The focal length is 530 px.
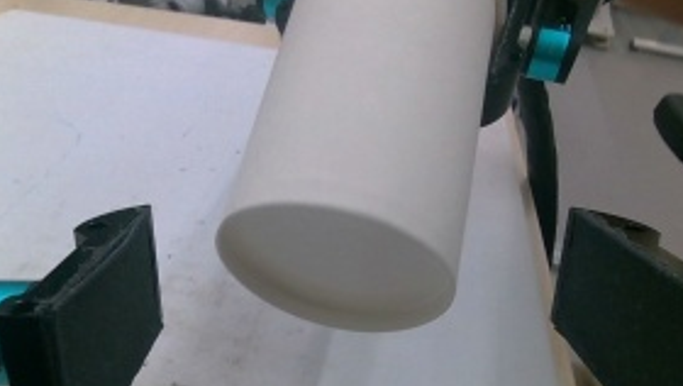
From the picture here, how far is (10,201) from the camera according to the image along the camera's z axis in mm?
295

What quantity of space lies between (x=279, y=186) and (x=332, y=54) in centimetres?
3.6

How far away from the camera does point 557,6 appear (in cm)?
17.2

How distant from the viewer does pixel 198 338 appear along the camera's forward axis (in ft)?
0.772

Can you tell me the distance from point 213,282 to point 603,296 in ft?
0.679

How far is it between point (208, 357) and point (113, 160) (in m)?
0.173

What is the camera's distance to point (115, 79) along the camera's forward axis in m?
0.435

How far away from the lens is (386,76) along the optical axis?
0.392 feet

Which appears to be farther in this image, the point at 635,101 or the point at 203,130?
the point at 635,101

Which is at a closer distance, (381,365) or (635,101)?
(381,365)

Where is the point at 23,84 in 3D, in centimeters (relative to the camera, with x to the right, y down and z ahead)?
(-25.2, -8.6, 40.9)

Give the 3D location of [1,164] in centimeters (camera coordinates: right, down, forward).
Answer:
(-21.5, -1.8, 32.3)

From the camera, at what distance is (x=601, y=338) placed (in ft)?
0.301

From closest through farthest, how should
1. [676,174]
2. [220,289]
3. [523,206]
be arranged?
[220,289], [523,206], [676,174]

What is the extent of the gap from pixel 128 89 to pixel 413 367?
32.0 cm

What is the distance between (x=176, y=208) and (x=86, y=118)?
131mm

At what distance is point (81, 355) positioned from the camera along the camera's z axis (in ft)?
0.235

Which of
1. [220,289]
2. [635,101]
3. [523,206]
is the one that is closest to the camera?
[220,289]

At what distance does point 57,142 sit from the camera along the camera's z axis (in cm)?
35.0

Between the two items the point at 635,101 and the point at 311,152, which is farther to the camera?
the point at 635,101

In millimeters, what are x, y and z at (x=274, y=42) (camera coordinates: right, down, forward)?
(-68, -150, 540)

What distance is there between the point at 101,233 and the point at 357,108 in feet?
0.188

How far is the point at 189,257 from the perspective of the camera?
0.277 metres
